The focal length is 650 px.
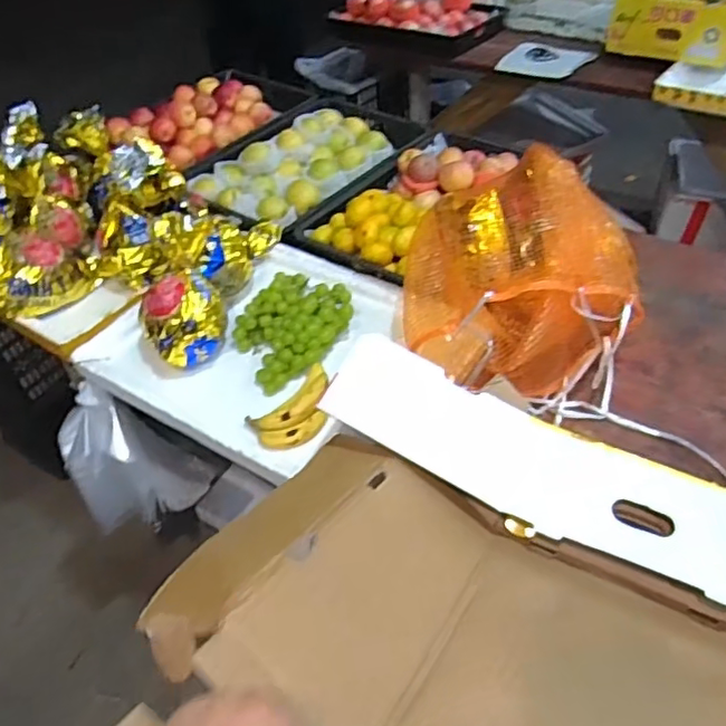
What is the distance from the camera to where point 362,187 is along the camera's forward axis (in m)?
1.516

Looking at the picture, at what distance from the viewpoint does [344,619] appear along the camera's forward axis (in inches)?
23.91

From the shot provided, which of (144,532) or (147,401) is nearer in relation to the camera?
(147,401)

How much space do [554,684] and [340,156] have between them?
127.4 centimetres

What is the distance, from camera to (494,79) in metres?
2.236

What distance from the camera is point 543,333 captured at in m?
0.960

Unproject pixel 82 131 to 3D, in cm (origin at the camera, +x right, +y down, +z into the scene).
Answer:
(-57.5, -47.5, 132.6)

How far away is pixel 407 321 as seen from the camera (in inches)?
40.21

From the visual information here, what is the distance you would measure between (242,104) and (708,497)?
1.548 meters

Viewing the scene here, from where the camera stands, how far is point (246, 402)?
3.451 feet

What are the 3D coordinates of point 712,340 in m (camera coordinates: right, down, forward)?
(0.588, -0.039, 1.090)

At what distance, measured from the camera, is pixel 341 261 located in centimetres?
127.2

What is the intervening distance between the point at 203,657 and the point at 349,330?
2.396ft

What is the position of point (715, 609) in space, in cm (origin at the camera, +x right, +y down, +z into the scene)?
(43.4, 30.3, 79.7)

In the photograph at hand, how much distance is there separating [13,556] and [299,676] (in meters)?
1.554

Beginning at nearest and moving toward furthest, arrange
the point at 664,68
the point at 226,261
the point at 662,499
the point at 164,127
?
the point at 662,499
the point at 226,261
the point at 164,127
the point at 664,68

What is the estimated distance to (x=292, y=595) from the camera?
59.3cm

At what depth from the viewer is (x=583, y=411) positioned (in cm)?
101.1

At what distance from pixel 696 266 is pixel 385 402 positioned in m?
0.750

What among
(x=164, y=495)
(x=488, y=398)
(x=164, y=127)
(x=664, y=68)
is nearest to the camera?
(x=488, y=398)

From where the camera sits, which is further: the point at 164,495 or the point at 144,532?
the point at 144,532

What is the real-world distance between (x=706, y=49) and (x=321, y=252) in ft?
4.348
